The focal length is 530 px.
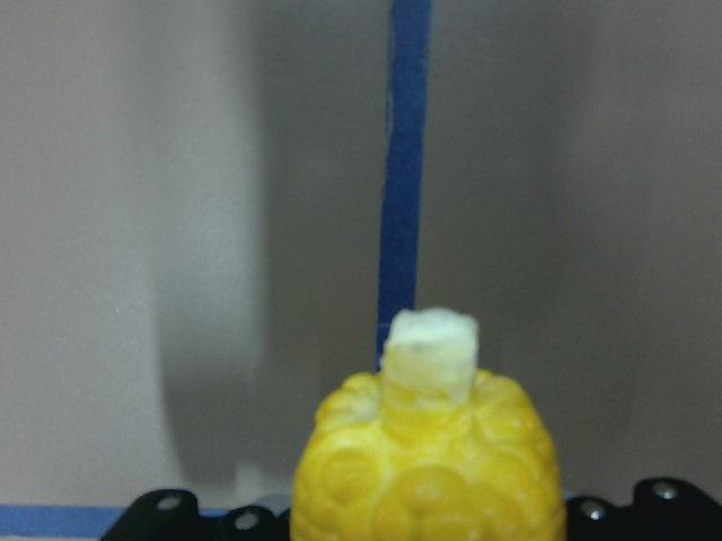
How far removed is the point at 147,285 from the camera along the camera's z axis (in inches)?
6.38

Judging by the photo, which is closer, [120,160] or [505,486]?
[505,486]

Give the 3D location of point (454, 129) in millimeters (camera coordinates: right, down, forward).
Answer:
(24, -41, 152)

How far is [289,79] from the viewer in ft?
0.476

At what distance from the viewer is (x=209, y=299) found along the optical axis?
0.163 m

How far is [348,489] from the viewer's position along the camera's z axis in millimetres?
108

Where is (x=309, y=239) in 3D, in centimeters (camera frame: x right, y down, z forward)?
(-1.8, -0.9, 15.8)

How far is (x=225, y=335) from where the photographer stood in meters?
0.166

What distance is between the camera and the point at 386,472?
0.358 feet

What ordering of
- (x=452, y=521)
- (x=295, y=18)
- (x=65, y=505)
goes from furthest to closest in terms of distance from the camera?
(x=65, y=505) > (x=295, y=18) > (x=452, y=521)

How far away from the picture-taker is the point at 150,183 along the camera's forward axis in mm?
152

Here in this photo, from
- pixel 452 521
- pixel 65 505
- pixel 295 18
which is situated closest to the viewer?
pixel 452 521

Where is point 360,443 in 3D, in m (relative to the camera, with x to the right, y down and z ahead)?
(-0.002, 0.038, 0.114)

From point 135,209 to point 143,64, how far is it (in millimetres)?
40

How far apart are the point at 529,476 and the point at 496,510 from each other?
0.036 ft

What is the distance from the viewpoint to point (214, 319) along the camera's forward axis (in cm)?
16.5

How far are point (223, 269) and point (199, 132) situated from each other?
0.134 feet

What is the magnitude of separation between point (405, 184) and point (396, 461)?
7.9 cm

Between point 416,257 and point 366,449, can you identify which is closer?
point 366,449

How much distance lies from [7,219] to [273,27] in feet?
0.311

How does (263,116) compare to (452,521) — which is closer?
(452,521)

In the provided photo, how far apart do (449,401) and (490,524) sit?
0.086 ft

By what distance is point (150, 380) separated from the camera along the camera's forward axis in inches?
6.65
